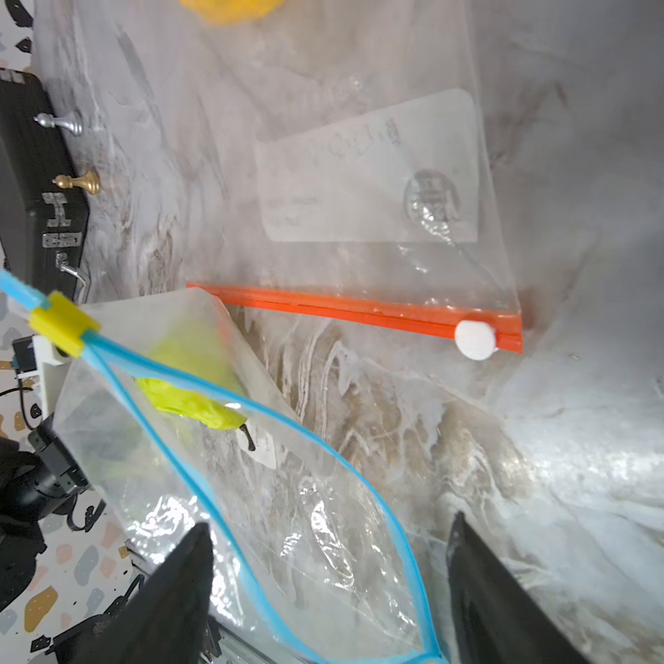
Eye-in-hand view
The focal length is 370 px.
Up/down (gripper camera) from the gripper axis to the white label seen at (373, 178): Up
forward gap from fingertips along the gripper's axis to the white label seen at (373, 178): 4.7 in
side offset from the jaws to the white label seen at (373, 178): Right by 0.7 in
